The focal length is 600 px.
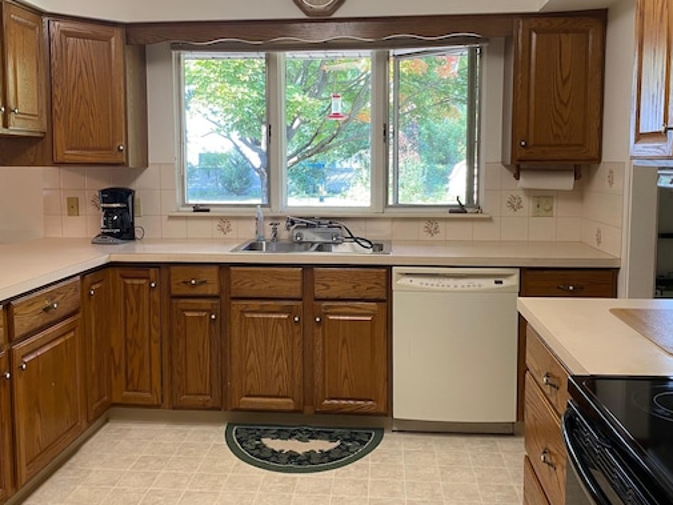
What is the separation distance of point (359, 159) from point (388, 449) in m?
1.57

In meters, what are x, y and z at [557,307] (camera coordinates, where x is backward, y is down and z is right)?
(-1.88, 0.17, 0.69)

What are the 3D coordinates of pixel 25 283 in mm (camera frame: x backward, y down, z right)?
(-2247, 113, -1155)

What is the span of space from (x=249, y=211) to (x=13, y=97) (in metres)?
1.31

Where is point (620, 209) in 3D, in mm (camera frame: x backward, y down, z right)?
(-2747, -196, 1293)

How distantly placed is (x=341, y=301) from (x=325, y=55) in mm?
1432

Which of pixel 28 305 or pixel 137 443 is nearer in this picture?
pixel 28 305

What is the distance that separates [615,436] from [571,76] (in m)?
2.29

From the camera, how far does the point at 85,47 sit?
9.94 feet

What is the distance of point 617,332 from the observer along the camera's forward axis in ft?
5.30

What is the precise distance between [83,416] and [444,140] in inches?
91.1

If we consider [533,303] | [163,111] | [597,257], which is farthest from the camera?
[163,111]

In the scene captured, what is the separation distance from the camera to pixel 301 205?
350 cm

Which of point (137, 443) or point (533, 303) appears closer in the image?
point (533, 303)

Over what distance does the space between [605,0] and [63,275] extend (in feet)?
8.86

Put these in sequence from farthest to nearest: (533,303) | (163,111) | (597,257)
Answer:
(163,111) → (597,257) → (533,303)

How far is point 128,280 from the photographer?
2952 mm

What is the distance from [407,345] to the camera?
2897 mm

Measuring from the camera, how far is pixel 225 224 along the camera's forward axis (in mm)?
3474

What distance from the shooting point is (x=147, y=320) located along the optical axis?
2966 mm

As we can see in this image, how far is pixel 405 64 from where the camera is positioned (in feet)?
10.9

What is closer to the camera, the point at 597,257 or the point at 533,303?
the point at 533,303

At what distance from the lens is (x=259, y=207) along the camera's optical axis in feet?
11.1
